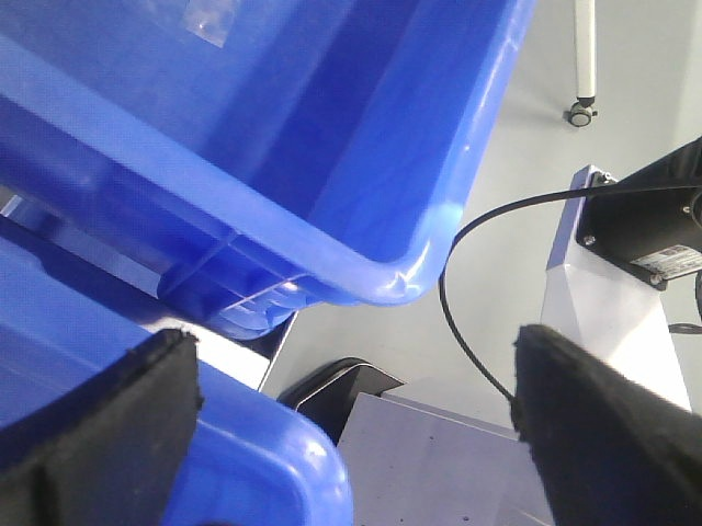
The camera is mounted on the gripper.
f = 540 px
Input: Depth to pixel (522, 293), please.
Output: 61.0 in.
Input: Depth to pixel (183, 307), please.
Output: 11.3 in.
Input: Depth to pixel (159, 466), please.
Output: 3.9 in.
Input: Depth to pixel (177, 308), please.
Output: 11.4 in.
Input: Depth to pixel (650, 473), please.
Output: 2.9 in.
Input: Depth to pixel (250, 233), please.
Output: 6.3 in.
